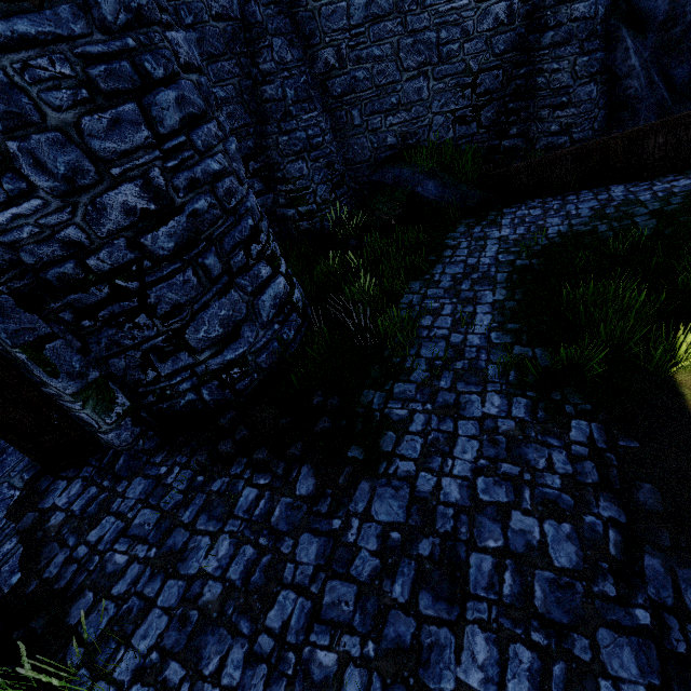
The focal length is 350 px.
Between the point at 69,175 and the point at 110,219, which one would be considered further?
the point at 110,219

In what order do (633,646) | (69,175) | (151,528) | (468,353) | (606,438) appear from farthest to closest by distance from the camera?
1. (468,353)
2. (151,528)
3. (606,438)
4. (69,175)
5. (633,646)

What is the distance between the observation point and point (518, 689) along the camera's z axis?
263cm

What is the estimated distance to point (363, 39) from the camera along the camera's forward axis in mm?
9539

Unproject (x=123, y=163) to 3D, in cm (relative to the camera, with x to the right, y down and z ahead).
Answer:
(-258, -211, 402)

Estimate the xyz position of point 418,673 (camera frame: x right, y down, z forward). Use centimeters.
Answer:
(60, 269, 284)

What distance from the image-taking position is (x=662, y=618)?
2.84 metres

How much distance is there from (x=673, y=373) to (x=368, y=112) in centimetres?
1029

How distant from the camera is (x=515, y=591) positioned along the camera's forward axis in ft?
10.1

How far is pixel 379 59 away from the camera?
9875 mm

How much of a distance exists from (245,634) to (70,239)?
4.66 metres

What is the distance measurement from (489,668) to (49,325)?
5798 millimetres

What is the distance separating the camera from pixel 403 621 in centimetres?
311

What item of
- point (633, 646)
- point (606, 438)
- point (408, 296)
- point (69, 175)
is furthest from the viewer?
point (408, 296)

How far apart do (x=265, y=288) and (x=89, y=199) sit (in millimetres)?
2872

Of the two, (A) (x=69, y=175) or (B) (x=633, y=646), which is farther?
(A) (x=69, y=175)

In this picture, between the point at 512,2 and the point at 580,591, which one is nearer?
the point at 580,591

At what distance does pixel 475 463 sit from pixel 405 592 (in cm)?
158

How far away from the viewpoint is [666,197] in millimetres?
7266

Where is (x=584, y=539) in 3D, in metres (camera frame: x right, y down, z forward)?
(2.28, 1.85, 3.29)

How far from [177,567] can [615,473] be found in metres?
5.01

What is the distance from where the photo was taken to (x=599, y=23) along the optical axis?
9.30 meters

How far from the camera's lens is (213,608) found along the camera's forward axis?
356 centimetres
